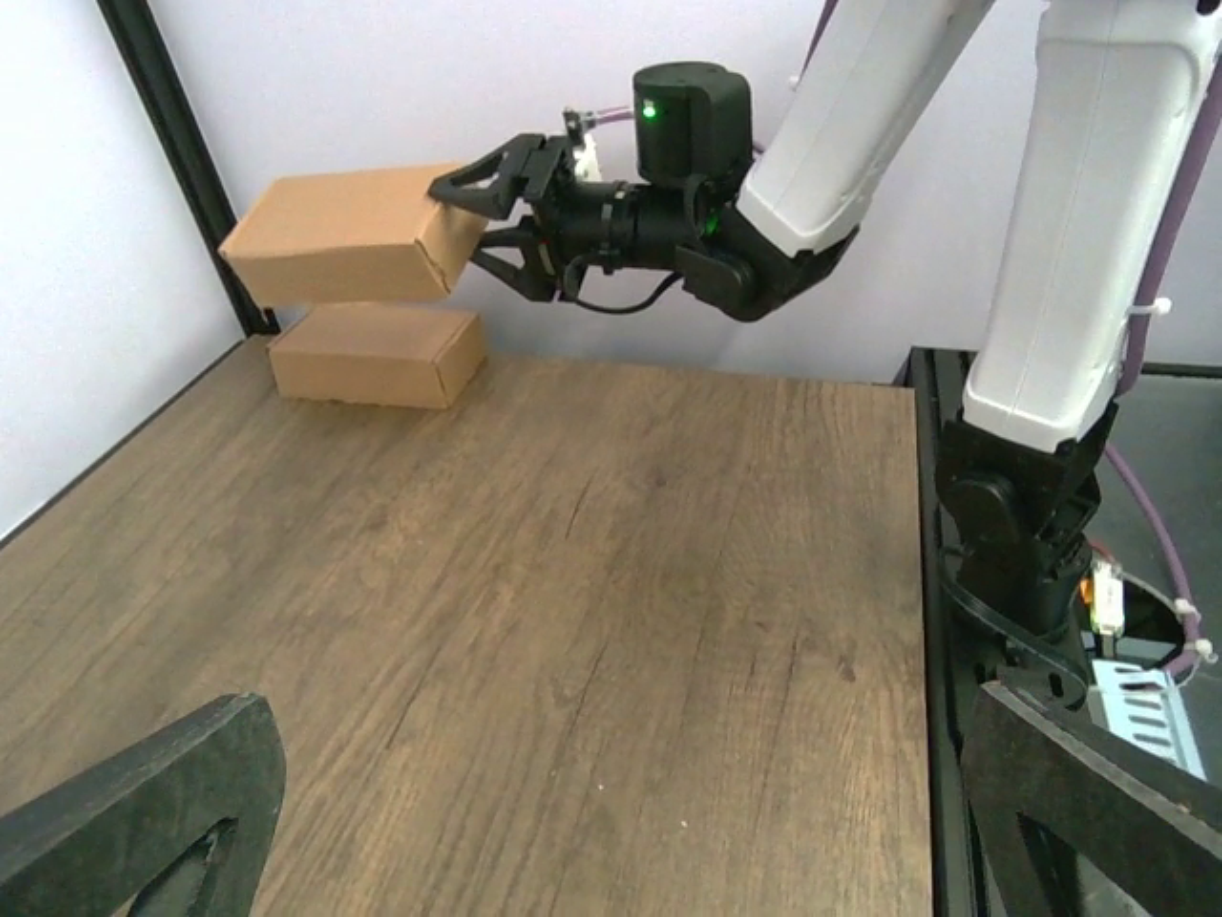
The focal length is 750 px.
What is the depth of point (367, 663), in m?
0.483
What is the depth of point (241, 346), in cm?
82.5
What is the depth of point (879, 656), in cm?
45.8
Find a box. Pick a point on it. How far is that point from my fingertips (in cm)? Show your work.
Where the fingertips would meet: at (623, 737), depth ≈ 9.5 cm
Box: at (346, 237), depth ≈ 52.8 cm
Forward = object depth − fingertip depth = 52.8 − 9.5 = 43.3 cm
Right of the fingertips ≈ -19.4 cm
Down from the fingertips ≈ -19.6 cm
Distance = √(forward² + right² + down²) = √(43.3² + (-19.4)² + (-19.6)²) = 51.3 cm
